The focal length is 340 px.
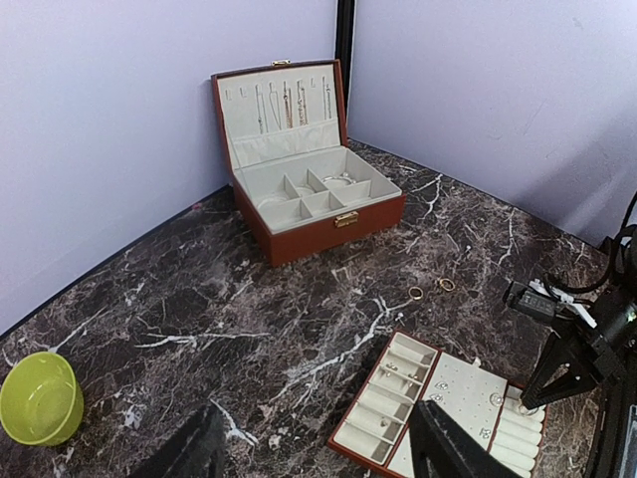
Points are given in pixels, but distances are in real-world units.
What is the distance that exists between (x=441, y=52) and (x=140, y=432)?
2.701ft

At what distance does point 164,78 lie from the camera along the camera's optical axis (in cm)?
44.7

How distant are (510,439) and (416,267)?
277 millimetres

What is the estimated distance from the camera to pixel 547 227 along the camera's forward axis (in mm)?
568

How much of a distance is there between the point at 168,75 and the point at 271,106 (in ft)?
0.60

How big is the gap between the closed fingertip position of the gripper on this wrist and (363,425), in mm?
247

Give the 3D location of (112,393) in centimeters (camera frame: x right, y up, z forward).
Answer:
(-22.8, -17.6, 32.2)

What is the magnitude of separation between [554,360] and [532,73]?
547mm

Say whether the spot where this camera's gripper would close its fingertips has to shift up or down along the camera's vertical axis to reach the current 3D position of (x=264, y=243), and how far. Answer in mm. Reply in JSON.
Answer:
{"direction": "up", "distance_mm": 50}

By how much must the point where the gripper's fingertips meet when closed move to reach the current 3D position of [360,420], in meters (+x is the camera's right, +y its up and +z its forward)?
(0.047, -0.123, 0.211)

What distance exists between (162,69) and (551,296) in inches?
22.46

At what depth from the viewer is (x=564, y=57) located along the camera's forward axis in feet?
1.48

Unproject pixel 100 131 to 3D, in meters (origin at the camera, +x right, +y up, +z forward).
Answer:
(-0.297, 0.153, 0.404)

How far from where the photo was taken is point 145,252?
19.55 inches

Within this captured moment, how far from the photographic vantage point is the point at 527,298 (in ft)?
0.87

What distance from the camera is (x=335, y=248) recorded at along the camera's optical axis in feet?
1.68

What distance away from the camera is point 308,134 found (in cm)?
60.7

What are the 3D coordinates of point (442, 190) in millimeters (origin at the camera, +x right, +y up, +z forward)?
(264, 100, 646)

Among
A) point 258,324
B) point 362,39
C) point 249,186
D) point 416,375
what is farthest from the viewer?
point 362,39

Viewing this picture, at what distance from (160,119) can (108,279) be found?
25.7 cm

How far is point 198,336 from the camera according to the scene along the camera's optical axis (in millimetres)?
392

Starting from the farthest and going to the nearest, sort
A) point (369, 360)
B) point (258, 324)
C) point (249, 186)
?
1. point (249, 186)
2. point (258, 324)
3. point (369, 360)

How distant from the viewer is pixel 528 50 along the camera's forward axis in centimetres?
49.3

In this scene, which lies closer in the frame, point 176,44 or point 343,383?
point 343,383

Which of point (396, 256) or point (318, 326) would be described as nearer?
point (318, 326)

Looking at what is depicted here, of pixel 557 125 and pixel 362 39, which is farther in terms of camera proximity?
pixel 362 39

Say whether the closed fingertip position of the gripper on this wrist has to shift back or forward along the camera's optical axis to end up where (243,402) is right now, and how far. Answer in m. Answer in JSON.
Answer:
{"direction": "forward", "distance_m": 0.238}
